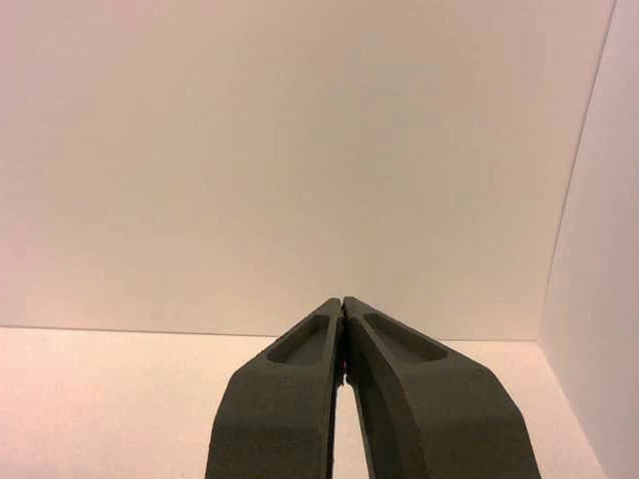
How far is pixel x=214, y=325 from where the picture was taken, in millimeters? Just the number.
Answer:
647
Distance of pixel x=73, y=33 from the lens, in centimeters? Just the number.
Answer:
46.5
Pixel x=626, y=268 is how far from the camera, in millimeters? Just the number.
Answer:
451
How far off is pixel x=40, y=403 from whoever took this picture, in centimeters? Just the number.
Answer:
55.1
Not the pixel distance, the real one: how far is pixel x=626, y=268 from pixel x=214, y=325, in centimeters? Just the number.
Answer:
53.6
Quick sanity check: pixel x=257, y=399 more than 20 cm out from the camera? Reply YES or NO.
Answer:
NO
